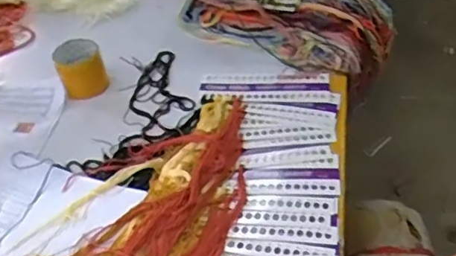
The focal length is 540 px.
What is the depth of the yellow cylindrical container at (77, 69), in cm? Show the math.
Endpoints: (70, 39), (90, 98)
Actual size: about 11.5 cm
Size in the image = sqrt((90 - 70)^2 + (98 - 39)^2) = 62 px
Depth = focal length * actual size / size in the image = 540 * 11.5 / 62 = 100.2 cm
